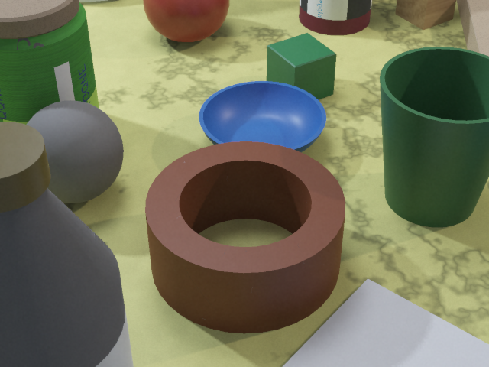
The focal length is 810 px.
**Question:** What's the distance to the cup located at x=432, y=148 from the camera position (inches)? Roughly is fine.
**Answer:** ~18 inches.

**Question:** In this picture, how far from the camera is the bowl located at x=263, y=115 (inches)? Roughly is fine.
**Answer:** ~24 inches.

**Question:** How far into the scene is point x=424, y=85, counting from the camera (inches)? Roughly is fine.
**Answer:** ~21 inches.

**Question:** depth from camera for the block located at x=302, y=65
Give it in inches. Roughly is fine.
**Answer:** ~24 inches.

**Question:** Quick one: point x=218, y=292 or point x=218, y=209, which is farther out from the camera?
**Answer:** Point x=218, y=209.

**Question:** Say whether point x=149, y=196 is located less than 10 inches from the camera that shot this.
**Answer:** No.

